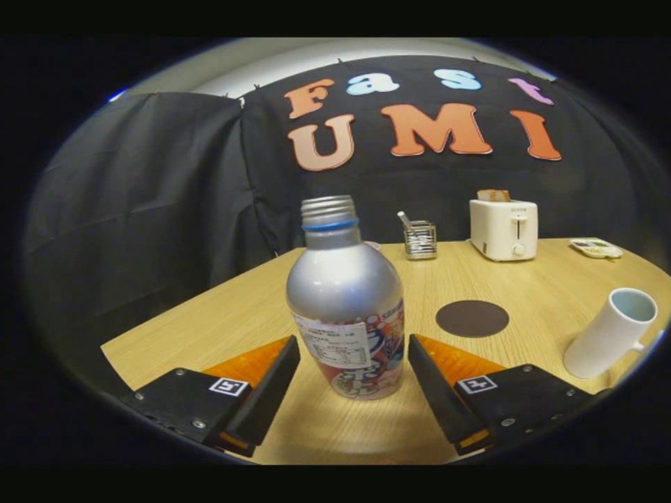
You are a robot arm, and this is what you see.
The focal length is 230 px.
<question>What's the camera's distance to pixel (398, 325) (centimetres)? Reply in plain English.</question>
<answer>The distance from the camera to pixel (398, 325) is 12 cm.</answer>
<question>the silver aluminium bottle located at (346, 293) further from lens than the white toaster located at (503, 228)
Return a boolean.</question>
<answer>False</answer>
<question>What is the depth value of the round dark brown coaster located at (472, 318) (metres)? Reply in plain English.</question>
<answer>In this image, the depth of the round dark brown coaster located at (472, 318) is roughly 0.24 m.</answer>
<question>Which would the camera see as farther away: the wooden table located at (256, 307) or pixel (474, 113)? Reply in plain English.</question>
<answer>From the camera's viewpoint, the farther of the wooden table located at (256, 307) and pixel (474, 113) is pixel (474, 113).</answer>
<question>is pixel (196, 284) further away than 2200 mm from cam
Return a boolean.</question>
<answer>False</answer>
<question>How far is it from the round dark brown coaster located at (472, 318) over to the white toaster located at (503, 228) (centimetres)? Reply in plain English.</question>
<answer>The direct distance between the round dark brown coaster located at (472, 318) and the white toaster located at (503, 228) works out to 27 cm.</answer>
